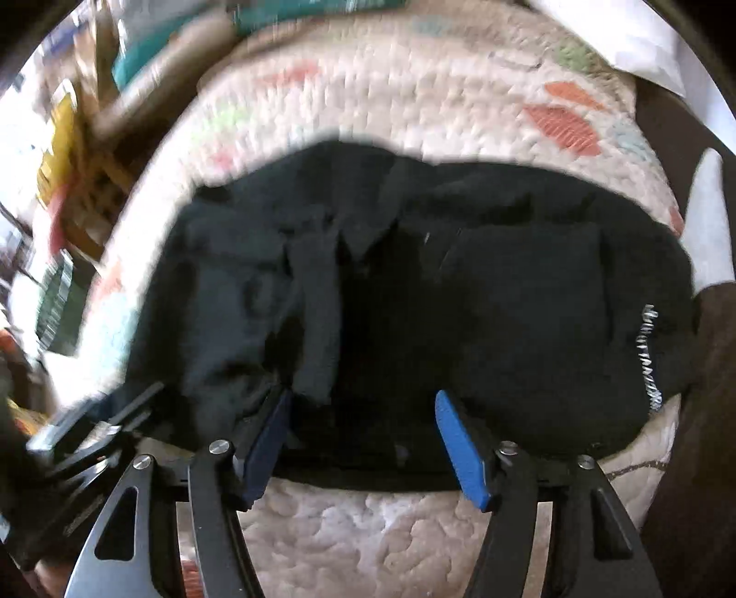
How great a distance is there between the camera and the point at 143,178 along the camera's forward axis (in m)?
0.254

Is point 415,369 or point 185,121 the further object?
point 185,121

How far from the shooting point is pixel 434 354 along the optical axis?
136 millimetres

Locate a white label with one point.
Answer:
(650,375)

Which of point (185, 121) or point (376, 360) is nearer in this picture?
point (376, 360)

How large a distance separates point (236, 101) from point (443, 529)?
0.480 metres

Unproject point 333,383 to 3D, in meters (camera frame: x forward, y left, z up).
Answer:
(0.127, 0.014, -0.031)

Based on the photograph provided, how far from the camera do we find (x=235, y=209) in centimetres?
17.0

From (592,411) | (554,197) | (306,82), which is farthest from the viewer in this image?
(306,82)

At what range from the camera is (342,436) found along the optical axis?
0.130 meters

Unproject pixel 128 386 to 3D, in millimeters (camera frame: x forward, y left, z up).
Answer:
(128, 148, -44)

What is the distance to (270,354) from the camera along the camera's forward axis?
0.134 metres

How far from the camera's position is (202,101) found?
11.76 inches

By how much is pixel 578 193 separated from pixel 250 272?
233 mm

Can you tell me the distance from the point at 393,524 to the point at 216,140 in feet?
1.246

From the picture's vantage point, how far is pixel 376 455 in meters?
0.129

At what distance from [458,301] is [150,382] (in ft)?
0.608

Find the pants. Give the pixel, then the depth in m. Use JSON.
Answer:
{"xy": [414, 294], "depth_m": 0.145}

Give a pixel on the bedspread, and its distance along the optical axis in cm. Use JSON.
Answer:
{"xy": [368, 528], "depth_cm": 12.4}

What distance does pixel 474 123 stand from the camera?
20.6cm
